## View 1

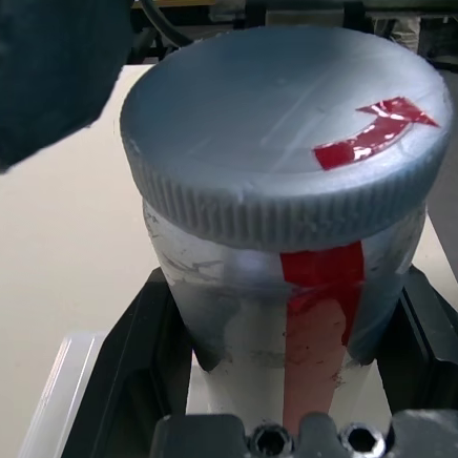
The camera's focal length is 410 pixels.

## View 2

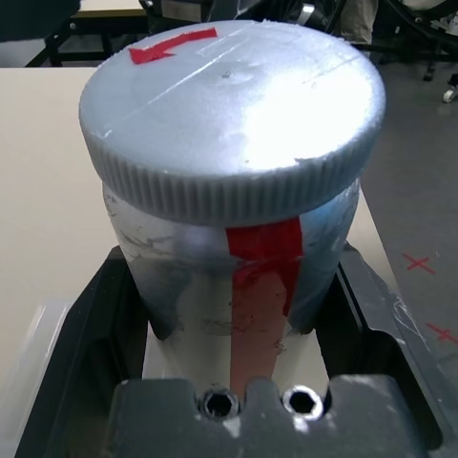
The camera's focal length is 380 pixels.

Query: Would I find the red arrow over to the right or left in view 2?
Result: left
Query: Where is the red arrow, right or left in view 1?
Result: right
